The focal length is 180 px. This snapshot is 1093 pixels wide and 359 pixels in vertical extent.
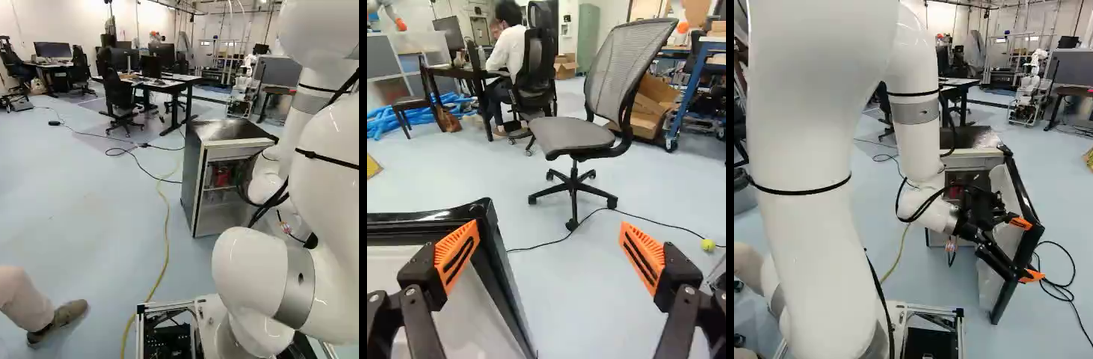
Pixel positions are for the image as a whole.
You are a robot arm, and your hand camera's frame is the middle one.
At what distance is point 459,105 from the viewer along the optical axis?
10.313 ft

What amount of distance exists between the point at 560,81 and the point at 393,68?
14.121ft

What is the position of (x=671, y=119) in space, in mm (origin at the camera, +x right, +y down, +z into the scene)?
(1423, -678, 2035)

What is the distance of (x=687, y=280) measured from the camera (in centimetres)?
10.4

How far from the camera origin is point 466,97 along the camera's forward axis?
11.118ft

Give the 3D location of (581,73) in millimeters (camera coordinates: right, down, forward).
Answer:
(1206, -3662, 6308)

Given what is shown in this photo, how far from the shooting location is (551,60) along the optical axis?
1692 millimetres

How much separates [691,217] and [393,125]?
12.199 ft

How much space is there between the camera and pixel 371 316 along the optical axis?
8.8 centimetres

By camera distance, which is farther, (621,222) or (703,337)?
(621,222)

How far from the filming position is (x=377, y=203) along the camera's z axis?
1.416 meters

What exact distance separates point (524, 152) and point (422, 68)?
1.754 m

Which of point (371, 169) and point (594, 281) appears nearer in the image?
point (594, 281)

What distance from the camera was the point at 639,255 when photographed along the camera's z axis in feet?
0.456

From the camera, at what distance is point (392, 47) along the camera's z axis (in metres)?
2.680

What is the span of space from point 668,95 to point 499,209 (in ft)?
7.053

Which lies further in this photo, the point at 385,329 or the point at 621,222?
the point at 621,222

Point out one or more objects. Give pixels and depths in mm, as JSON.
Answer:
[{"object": "office chair", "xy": [580, 134], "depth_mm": 1003}]
